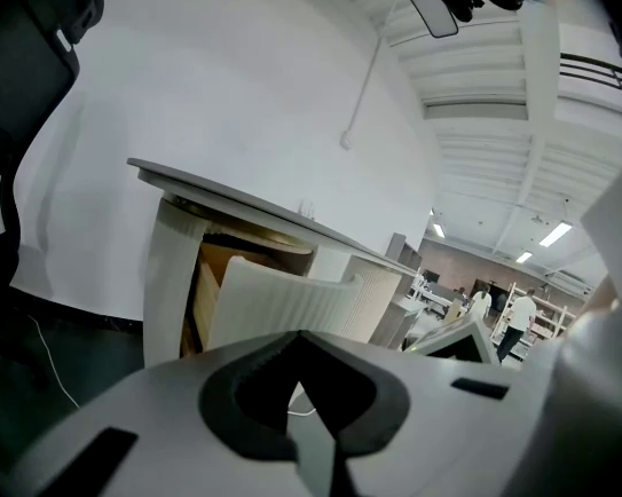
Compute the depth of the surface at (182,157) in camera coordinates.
480 millimeters
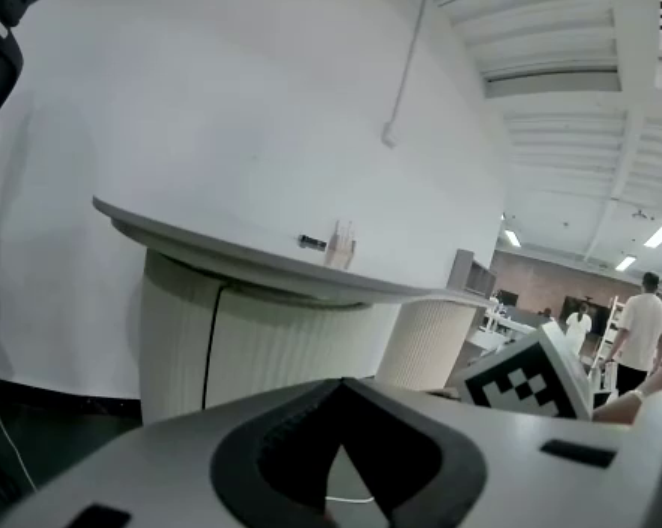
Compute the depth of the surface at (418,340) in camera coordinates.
715 millimeters
